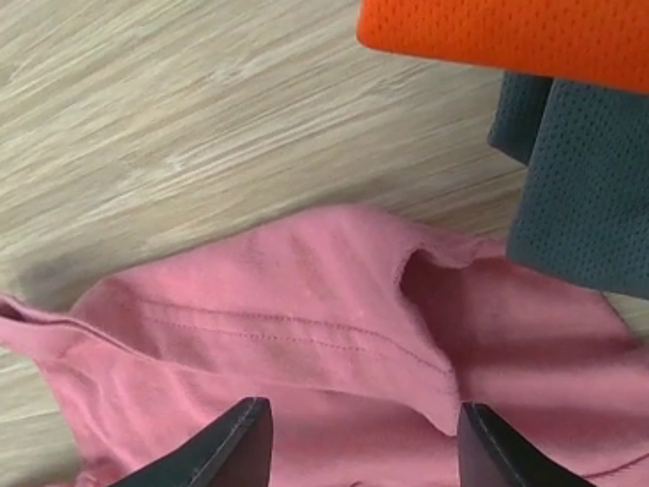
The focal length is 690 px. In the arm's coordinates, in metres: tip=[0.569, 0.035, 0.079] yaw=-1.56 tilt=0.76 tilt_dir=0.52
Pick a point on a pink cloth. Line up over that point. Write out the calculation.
Pink cloth: pixel (367, 320)
Going straight down, the gripper lands at: (428, 364)
Gap right in the image ≈ -0.021 m
Gap up in the image ≈ 0.009 m
Image right, in the arm's axes = (cos(yaw), sin(yaw)) = (cos(-1.56), sin(-1.56)) = (0.011, -1.000)
Image up, in the arm's axes = (-sin(yaw), cos(yaw)) = (1.000, 0.011)
Move = gap right · image right + gap up · image up = -0.021 · (0.011, -1.000) + 0.009 · (1.000, 0.011) = (0.009, 0.021) m
Goal = tip + move = (0.569, 0.035) + (0.009, 0.021) = (0.578, 0.056) m
Length of the move = √(0.009² + 0.021²) = 0.023 m
Lined up before the move (within 0.02 m)? 0.023 ≥ 0.02, so no
